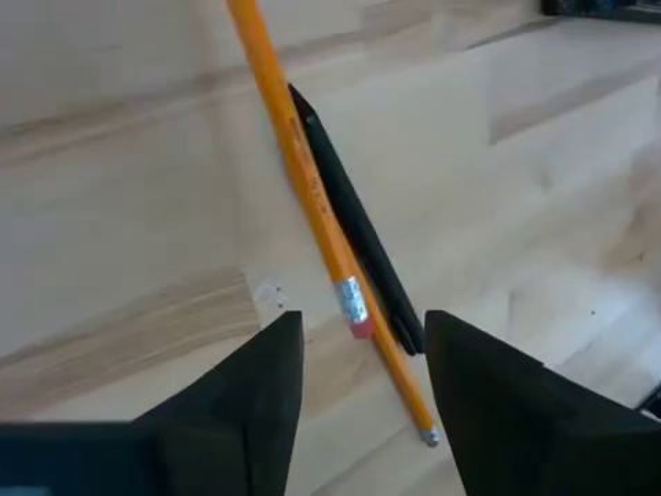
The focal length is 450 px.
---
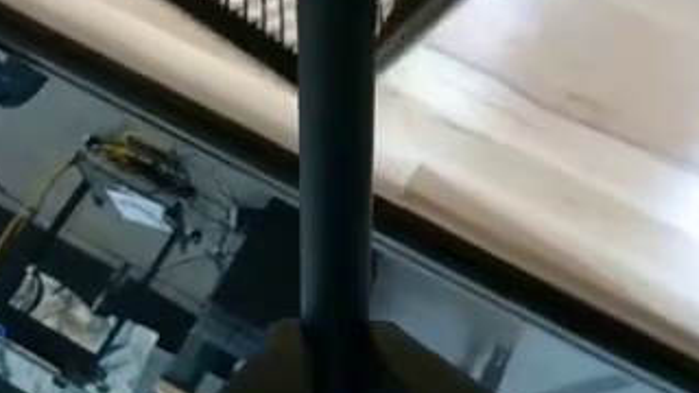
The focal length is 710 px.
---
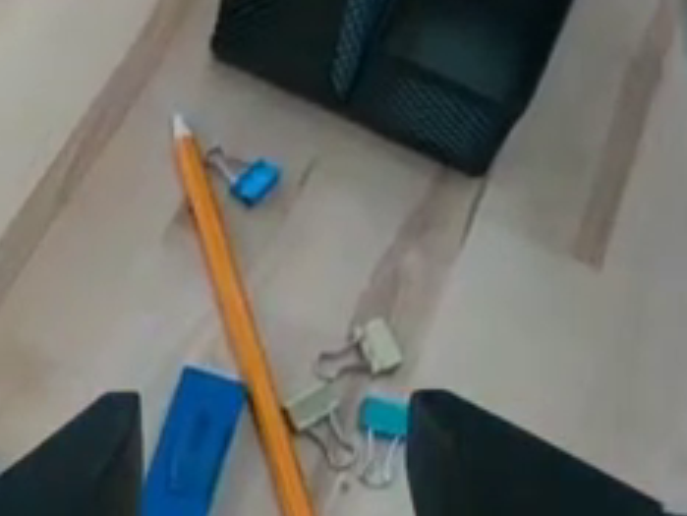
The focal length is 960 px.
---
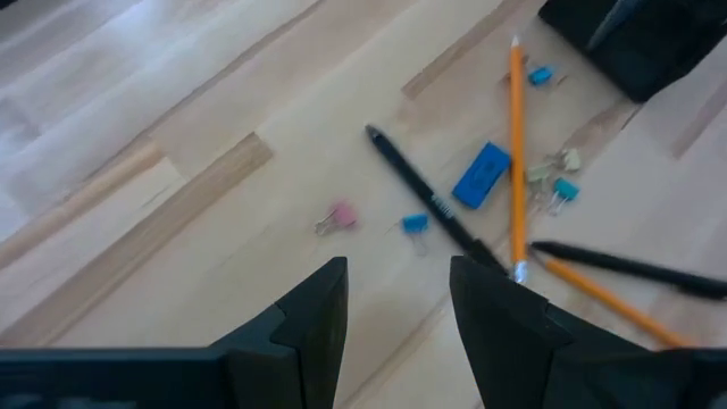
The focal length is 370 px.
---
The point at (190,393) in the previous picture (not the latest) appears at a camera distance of 27 cm.
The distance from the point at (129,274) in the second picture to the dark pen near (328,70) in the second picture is 350 cm.
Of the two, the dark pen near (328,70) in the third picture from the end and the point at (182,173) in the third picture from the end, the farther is the point at (182,173) in the third picture from the end.
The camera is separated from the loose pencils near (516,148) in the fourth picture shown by 25 cm.
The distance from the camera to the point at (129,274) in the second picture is 339 cm.
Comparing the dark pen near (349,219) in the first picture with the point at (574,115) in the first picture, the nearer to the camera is the dark pen near (349,219) in the first picture.
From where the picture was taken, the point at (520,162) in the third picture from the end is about 30 cm away.
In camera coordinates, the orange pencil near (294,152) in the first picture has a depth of 15 cm.
